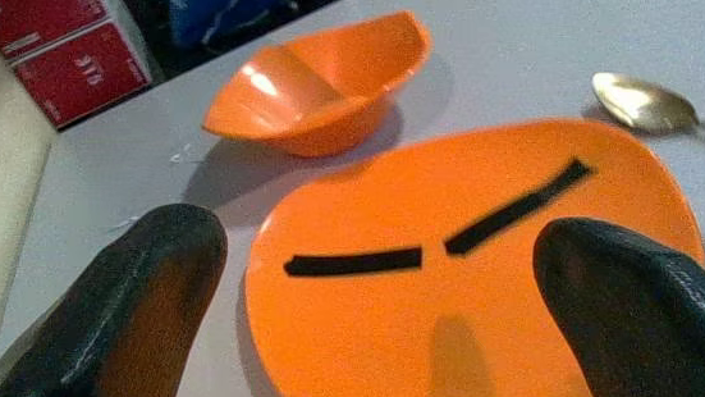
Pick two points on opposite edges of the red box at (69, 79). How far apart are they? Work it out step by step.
Real span: about 14.7 cm
Edges: (33, 97), (131, 49)
Span in pixels = sqrt((131 - 33)^2 + (97 - 49)^2) = 109 px
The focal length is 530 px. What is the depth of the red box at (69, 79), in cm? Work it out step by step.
Depth = focal length * real span / span in pixels = 530 * 14.7 / 109 = 71.5 cm
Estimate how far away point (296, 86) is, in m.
0.466
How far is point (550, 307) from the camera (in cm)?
10.0
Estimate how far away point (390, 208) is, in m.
0.319
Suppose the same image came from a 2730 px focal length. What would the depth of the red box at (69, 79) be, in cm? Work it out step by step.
Depth = focal length * real span / span in pixels = 2730 * 14.7 / 109 = 368.2 cm
